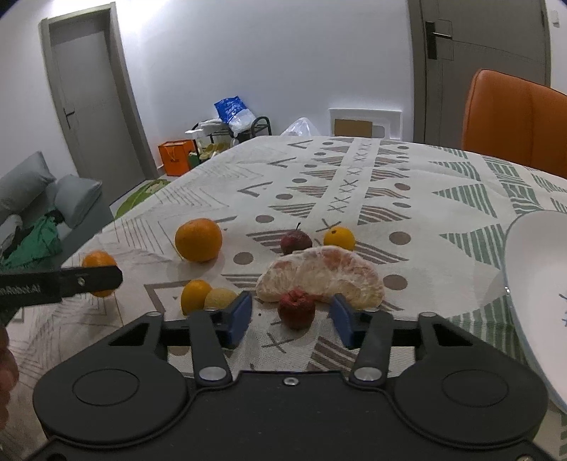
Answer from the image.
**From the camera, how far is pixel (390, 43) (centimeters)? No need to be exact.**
It's about 116 cm away.

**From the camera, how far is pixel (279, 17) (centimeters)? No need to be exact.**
It's about 131 cm away.

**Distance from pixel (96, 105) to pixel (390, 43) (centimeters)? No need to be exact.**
My estimate is 255 cm.

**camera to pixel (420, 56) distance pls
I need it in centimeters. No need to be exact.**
Maybe 112 cm.

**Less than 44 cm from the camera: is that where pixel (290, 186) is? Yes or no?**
Yes

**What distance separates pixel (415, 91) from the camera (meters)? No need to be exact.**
Around 1.27 m.

